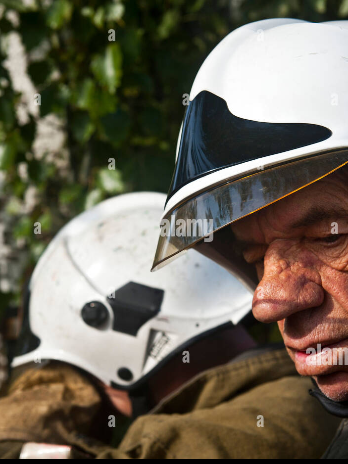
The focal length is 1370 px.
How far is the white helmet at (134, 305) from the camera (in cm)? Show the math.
Edges: (12, 367), (198, 252)
Actual span ≈ 22.0 cm
Apparent span = √((198 - 12)² + (367 - 252)²) = 219 px
Depth = focal length × actual span / apparent span = 1370 × 22.0 / 219 = 137.6 cm
